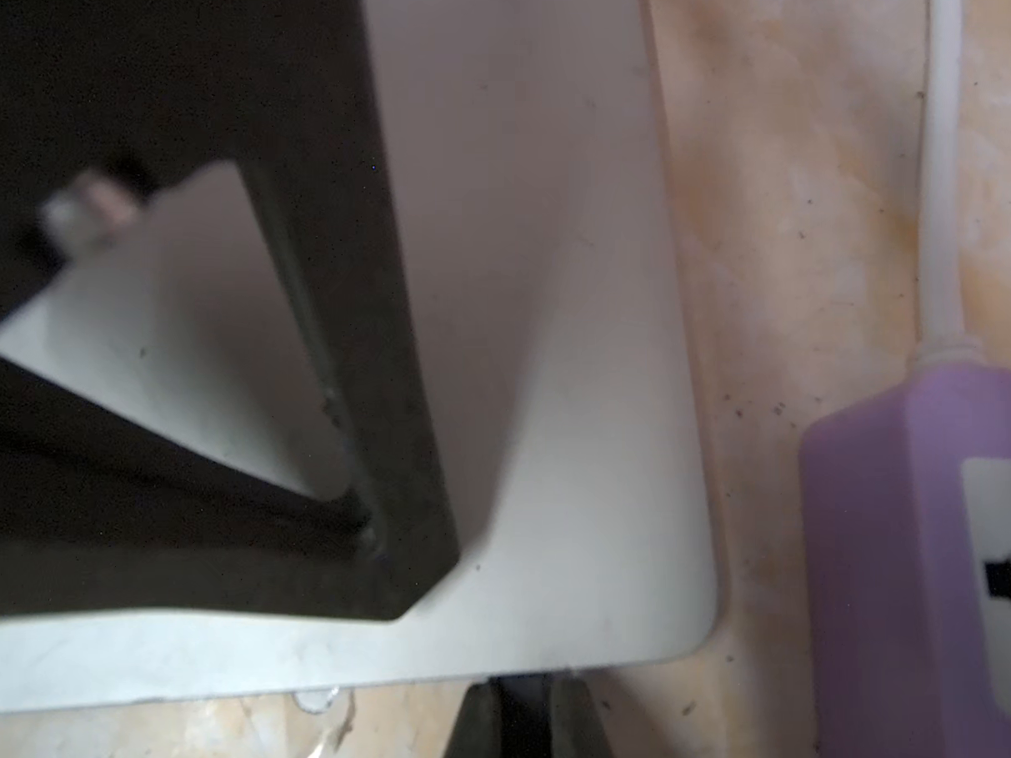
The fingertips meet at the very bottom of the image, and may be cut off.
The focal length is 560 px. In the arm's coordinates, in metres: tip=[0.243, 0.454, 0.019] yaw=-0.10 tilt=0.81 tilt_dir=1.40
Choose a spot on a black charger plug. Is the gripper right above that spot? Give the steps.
Black charger plug: pixel (525, 752)
Spot straight below the gripper: (521, 733)
Offset right in the picture ~ 0.000 m
Offset up in the picture ~ -0.003 m
Picture right, in the arm's axes = (cos(yaw), sin(yaw)) = (cos(-0.10), sin(-0.10)) = (0.995, -0.100)
Picture up, in the arm's axes = (-sin(yaw), cos(yaw)) = (0.100, 0.995)
Move = offset right * picture right + offset up * picture up = 0.000 * (0.995, -0.100) + (-0.003) * (0.100, 0.995) = (0.000, -0.003) m
Goal = tip + move = (0.243, 0.454) + (0.000, -0.003) = (0.243, 0.451) m
Length of the move = sqrt(0.000**2 + (-0.003)**2) = 0.003 m
Lined up (within 0.02 m)? 0.003 < 0.02, so yes
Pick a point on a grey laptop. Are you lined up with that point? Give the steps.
Grey laptop: pixel (579, 439)
Spot straight below the gripper: (521, 733)
Offset right in the picture ~ 0.010 m
Offset up in the picture ~ 0.045 m
Picture right, in the arm's axes = (cos(yaw), sin(yaw)) = (cos(-0.10), sin(-0.10)) = (0.995, -0.100)
Picture up, in the arm's axes = (-sin(yaw), cos(yaw)) = (0.100, 0.995)
Move = offset right * picture right + offset up * picture up = 0.010 * (0.995, -0.100) + 0.045 * (0.100, 0.995) = (0.014, 0.044) m
Goal = tip + move = (0.243, 0.454) + (0.014, 0.044) = (0.257, 0.498) m
Length of the move = sqrt(0.014**2 + 0.044**2) = 0.046 m
Lined up (within 0.02 m)? 0.046 >= 0.02, so no
